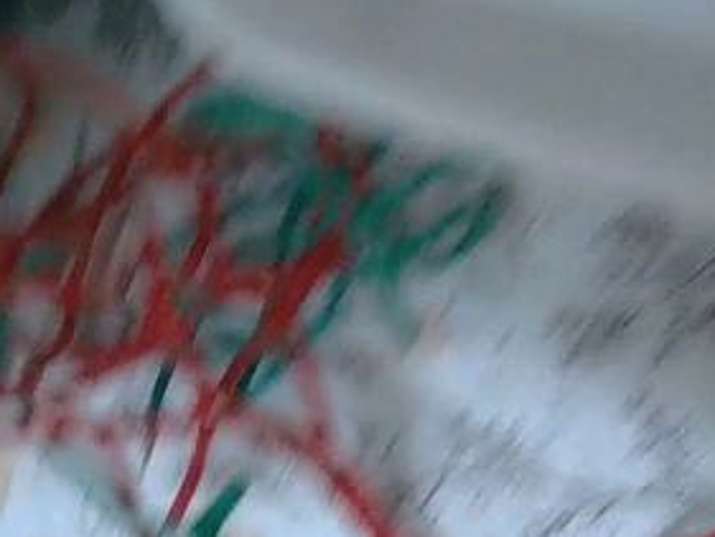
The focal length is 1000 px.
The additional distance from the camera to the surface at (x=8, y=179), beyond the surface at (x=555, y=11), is 5.0 centimetres.
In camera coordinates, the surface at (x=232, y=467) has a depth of 23.0 centimetres.
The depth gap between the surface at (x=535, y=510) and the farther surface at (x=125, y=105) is 5.5 centimetres.
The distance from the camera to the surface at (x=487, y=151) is 15.4 centimetres.
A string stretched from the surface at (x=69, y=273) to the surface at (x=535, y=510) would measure 13.1 centimetres.
